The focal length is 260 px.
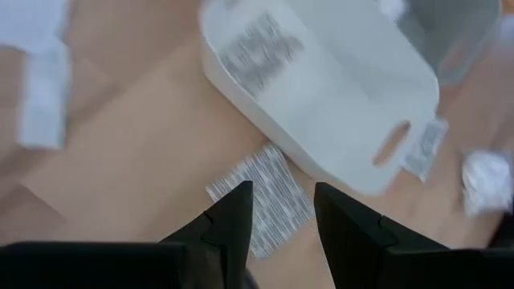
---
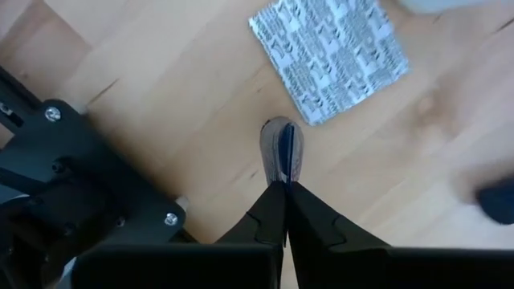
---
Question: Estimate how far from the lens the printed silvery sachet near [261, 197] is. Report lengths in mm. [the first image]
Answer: ~262 mm

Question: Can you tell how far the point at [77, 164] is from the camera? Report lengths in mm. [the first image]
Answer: ~215 mm

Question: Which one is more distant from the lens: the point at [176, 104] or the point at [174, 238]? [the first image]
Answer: The point at [176, 104]

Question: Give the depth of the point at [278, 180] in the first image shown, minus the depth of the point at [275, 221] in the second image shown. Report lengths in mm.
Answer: 198 mm

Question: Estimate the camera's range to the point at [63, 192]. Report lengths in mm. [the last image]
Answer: ~153 mm

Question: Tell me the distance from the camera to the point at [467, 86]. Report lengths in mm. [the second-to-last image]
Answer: ~372 mm

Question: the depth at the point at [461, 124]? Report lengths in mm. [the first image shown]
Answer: ~365 mm

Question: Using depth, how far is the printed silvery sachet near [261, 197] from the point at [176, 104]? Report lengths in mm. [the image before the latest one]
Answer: ~122 mm

